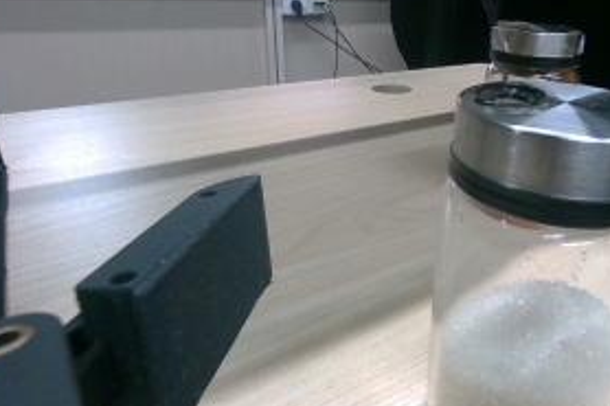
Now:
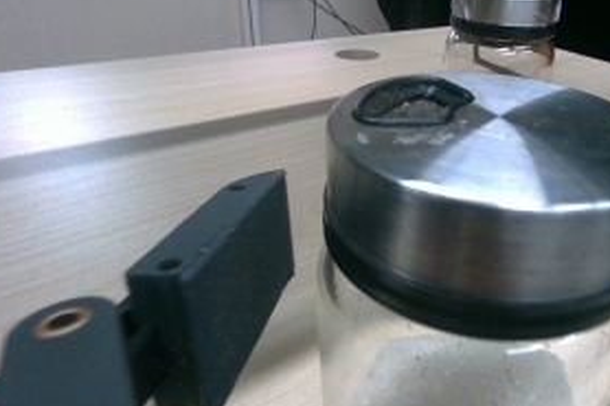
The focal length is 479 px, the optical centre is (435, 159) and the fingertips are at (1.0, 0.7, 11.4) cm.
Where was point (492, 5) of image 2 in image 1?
[527, 40]
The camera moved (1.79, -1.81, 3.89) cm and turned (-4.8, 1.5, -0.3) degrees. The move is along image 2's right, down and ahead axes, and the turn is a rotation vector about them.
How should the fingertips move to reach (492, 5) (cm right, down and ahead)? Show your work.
Match in image 1: (527, 40)
Lens distortion: small
With the camera's turn undone = (527, 40) rotated by (4.8, -1.5, 0.3) degrees = (517, -2)
Parallax in x = 517 - 492 = 25 px
Pixels from centre = 517 - 435 = 82 px
Depth = (focal length · move right - pixels from centre · move ahead) / parallax = (479 · 1.79 - 82 · 3.89) / 25 = (857.41 - 318.98) / 25 = 538.43 / 25 = 21.5 cm
Right of the camera = (x - centre x) · depth / focal length = (492 - 435) · 21.5 / 479 = 2.6 cm
Down from the camera = (y - centre y) · depth / focal length = (5 - 159) · 21.5 / 479 = -6.9 cm
From the fingertips = (right, down, depth) - fingertips = (2.6, -6.9, 21.5) - (1.0, 0.7, 11.4) = (1.6, -7.6, 10.1) cm
Between the fingers? no
